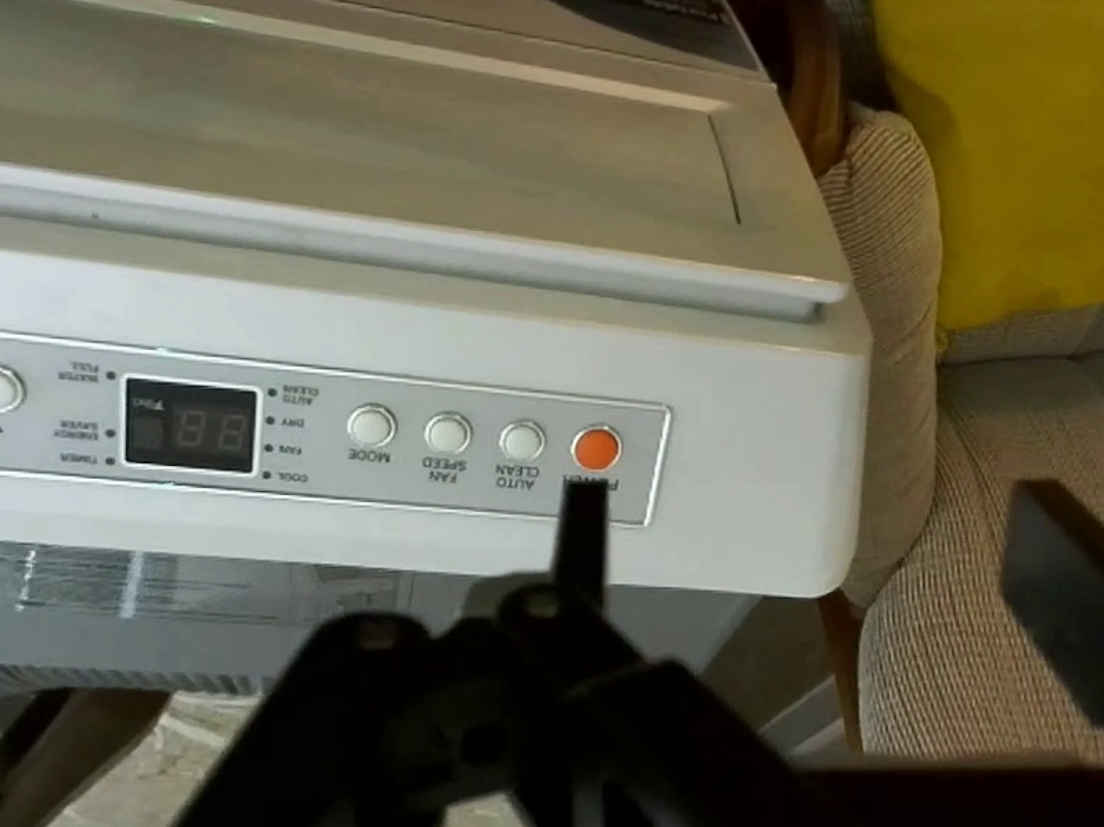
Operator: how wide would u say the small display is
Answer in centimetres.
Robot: ~2.9 centimetres
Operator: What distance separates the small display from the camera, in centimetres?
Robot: ~33.3 centimetres
